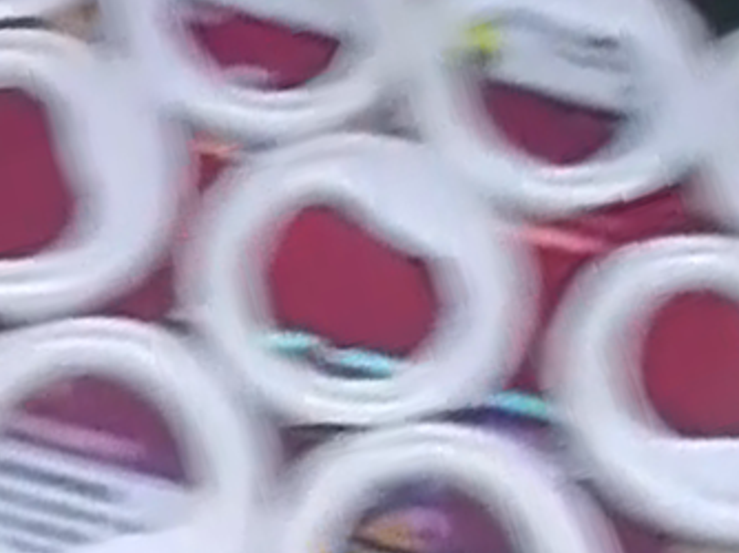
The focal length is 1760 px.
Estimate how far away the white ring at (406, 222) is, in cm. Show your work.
Endpoints: (180, 278), (536, 278)
Physical size: about 14.7 cm
Apparent size = 536 - 180 = 356 px
Distance from the camera = focal length * physical size / apparent size = 1760 * 14.7 / 356 = 72.7 cm
